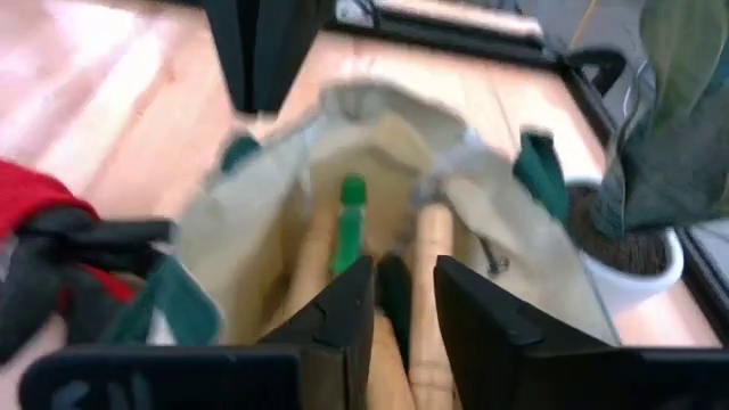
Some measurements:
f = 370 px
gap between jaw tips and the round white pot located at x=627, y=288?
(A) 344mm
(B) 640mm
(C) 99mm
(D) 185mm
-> (D)
